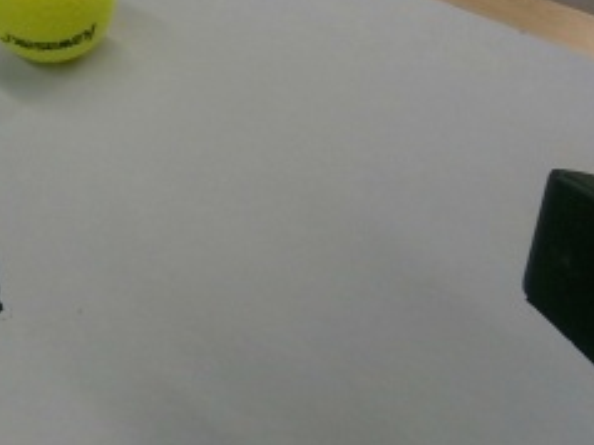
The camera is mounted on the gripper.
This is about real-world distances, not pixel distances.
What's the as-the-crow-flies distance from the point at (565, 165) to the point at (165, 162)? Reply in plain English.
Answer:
Best guess: 19.2 centimeters.
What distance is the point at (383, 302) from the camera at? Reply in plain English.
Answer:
Somewhere near 21.5 centimeters.
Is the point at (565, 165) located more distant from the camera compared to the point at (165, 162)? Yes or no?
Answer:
yes
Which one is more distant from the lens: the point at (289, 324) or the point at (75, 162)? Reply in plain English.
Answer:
The point at (75, 162) is the farther one.
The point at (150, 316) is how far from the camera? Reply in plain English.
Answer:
Maybe 19.4 centimeters.
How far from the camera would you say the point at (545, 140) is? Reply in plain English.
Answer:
I'd estimate 29.1 centimeters.
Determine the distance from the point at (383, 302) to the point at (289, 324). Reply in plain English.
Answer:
Straight line: 3.9 centimeters.
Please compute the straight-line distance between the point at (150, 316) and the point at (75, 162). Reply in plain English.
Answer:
I get 8.7 centimeters.
